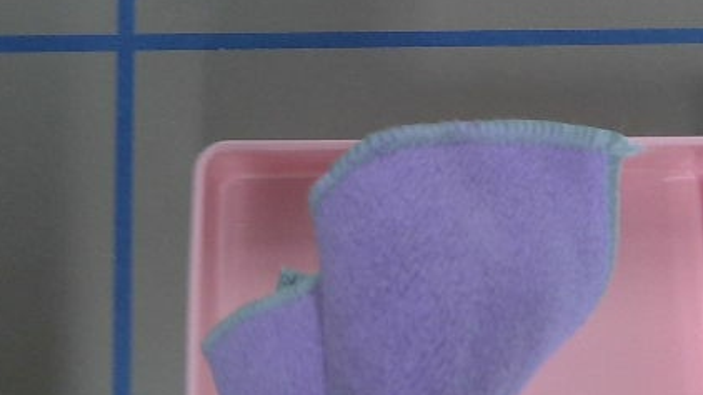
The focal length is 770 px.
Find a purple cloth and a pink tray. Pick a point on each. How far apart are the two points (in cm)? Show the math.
Purple cloth: pixel (465, 234), depth ≈ 18.3 cm
Pink tray: pixel (698, 394), depth ≈ 46.9 cm
Difference in the image plane ≈ 23.9 cm
Depth difference = 46.9 - 18.3 = 28.6 cm
Distance = √(difference in the image plane² + depth difference²) = √(23.9² + 28.6²) = 37.3 cm
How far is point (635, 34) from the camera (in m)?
0.501
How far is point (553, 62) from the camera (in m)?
0.492
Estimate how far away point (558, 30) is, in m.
0.494
